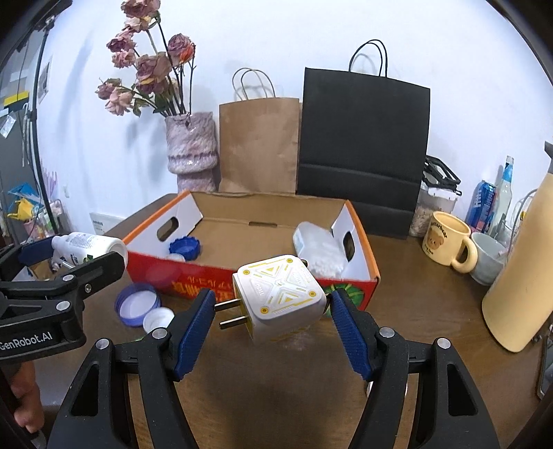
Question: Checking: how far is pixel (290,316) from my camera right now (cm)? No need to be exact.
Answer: Approximately 10cm

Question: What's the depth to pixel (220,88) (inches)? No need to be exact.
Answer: Approximately 18in

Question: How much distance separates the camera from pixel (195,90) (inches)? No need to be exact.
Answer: Approximately 18in

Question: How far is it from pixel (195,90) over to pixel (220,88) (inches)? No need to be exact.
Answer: Approximately 3in

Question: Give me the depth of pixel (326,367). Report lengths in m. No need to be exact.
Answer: Approximately 0.18m

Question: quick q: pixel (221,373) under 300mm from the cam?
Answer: Yes

